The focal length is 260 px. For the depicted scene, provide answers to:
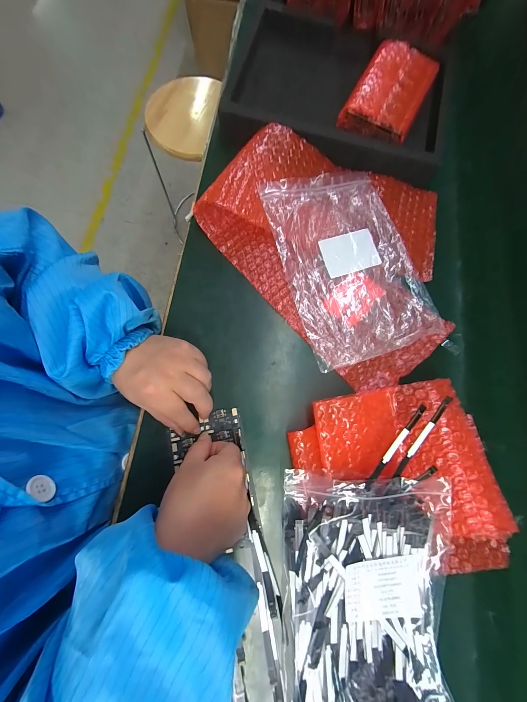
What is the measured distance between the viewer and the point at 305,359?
29.3cm

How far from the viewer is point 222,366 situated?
0.29 meters

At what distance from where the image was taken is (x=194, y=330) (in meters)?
0.30

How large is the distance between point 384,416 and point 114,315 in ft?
0.92

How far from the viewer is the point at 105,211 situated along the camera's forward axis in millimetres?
1157

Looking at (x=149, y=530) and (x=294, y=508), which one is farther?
(x=294, y=508)

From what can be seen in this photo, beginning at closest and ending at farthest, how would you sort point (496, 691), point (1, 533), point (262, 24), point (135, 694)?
1. point (135, 694)
2. point (1, 533)
3. point (496, 691)
4. point (262, 24)

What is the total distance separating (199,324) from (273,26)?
480 millimetres

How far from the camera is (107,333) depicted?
242mm

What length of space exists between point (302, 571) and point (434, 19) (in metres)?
0.74

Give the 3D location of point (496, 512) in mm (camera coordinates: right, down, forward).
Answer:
(207, 143, 227)

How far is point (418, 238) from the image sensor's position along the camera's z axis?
336mm

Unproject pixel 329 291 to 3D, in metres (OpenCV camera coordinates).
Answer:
(0.080, -0.072, 0.311)

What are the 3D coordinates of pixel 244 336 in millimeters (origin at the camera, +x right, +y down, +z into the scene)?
(-22, -16, 297)

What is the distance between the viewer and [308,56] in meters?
0.41

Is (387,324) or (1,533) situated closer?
(1,533)

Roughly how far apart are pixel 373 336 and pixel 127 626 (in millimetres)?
303

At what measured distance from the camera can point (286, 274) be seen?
1.027 ft

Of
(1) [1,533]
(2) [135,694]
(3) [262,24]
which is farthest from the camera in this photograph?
(3) [262,24]

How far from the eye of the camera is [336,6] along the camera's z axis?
0.39 metres

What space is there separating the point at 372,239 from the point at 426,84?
23.3 centimetres

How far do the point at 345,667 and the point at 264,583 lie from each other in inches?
3.63

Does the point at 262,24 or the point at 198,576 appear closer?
the point at 198,576
